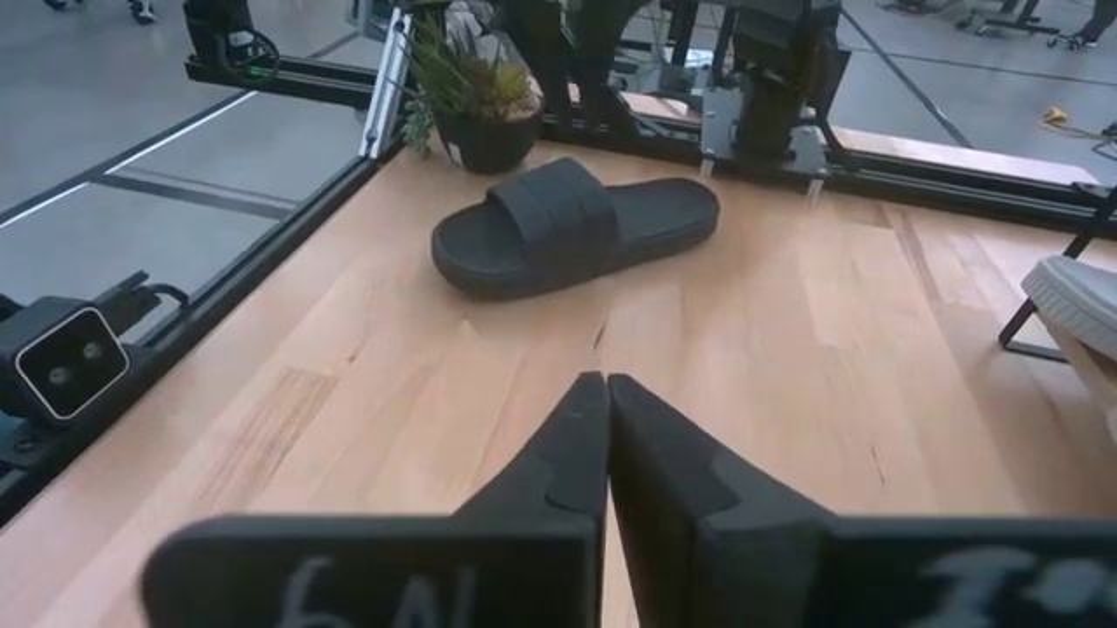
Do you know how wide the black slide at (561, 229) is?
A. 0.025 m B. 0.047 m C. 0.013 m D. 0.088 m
D.
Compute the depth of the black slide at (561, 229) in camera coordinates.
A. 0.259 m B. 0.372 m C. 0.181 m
B.
